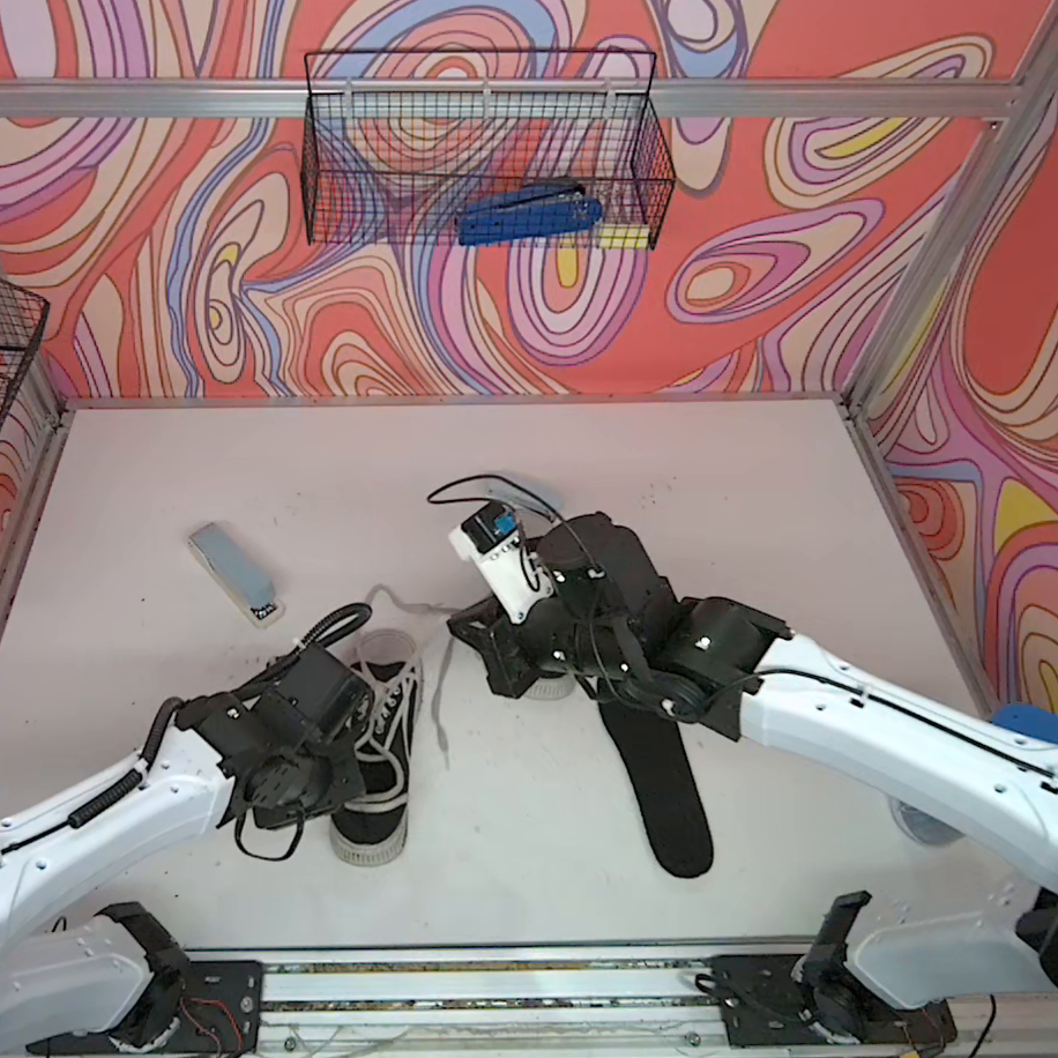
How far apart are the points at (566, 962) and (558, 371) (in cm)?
75.7
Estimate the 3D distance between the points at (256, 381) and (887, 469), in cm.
91.4
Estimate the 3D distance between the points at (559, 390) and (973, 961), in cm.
85.8
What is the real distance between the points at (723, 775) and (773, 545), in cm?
32.7
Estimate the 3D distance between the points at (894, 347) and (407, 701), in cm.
84.3
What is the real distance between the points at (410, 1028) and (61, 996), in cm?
32.8
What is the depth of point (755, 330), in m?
1.185
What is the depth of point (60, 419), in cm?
123.6
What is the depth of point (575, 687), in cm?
94.0
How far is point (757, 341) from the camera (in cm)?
120.2
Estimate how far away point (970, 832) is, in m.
0.461
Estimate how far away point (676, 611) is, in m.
0.600
